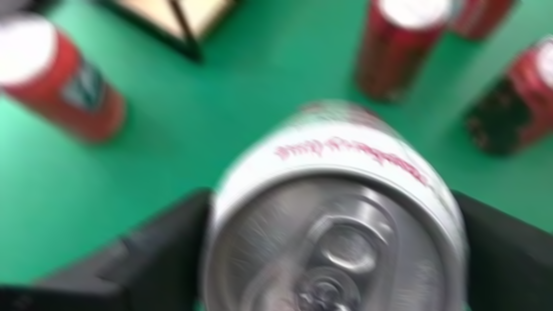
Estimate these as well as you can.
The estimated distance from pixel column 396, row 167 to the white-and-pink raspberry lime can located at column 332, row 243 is 2 cm.
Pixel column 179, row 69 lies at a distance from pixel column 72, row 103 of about 12 cm.
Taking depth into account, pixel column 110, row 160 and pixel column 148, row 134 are 4 cm apart.
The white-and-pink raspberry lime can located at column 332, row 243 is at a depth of 8 cm.
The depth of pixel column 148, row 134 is 39 cm.
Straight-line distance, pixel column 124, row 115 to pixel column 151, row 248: 35 cm.
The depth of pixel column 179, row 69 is 41 cm.
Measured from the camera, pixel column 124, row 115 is 39 cm away.
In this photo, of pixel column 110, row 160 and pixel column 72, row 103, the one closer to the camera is pixel column 72, row 103.
